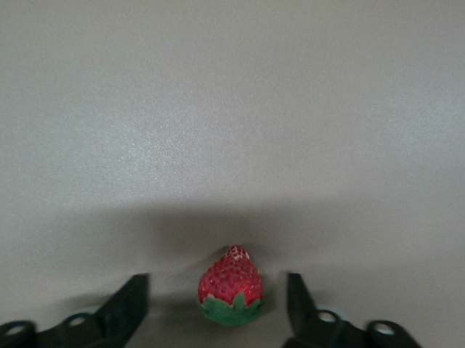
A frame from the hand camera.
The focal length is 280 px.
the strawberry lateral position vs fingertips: Right by 8 mm
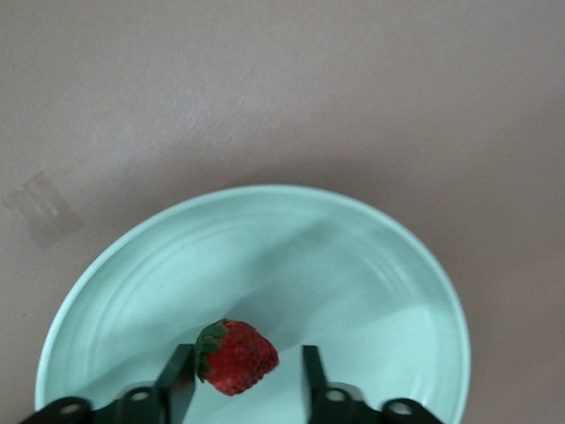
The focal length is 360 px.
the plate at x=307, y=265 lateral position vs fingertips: Right by 28 mm
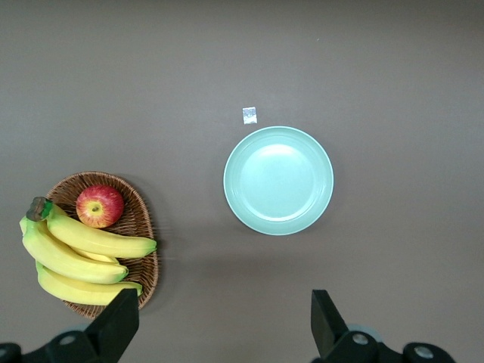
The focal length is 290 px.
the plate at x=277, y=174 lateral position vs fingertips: Right by 72 mm
